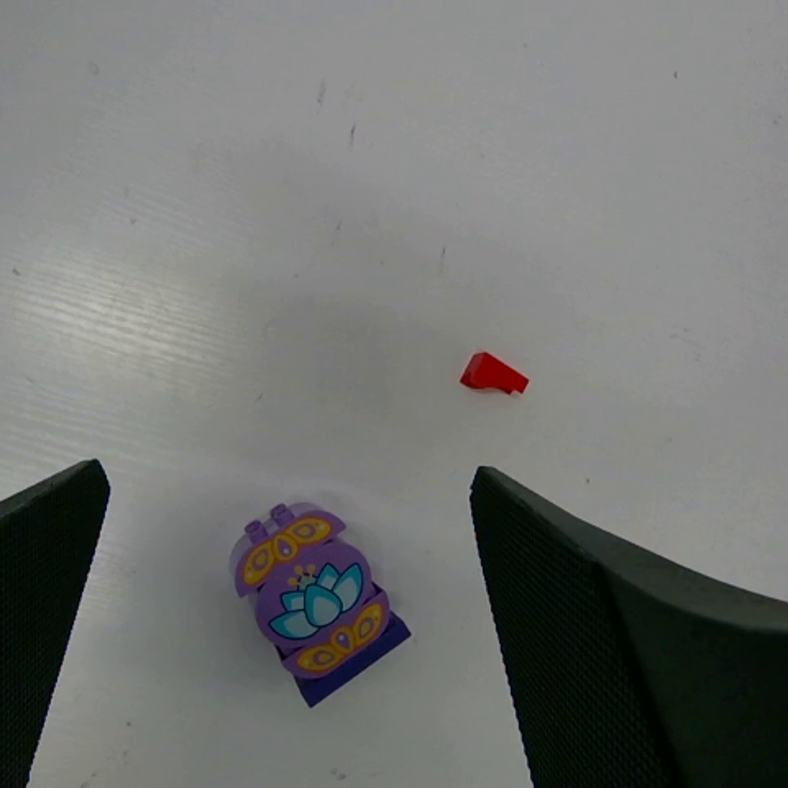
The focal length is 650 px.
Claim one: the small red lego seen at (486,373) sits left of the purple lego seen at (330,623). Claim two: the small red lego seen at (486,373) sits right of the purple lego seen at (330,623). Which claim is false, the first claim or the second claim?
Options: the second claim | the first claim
the first claim
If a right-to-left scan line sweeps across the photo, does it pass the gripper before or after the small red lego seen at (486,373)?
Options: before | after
after
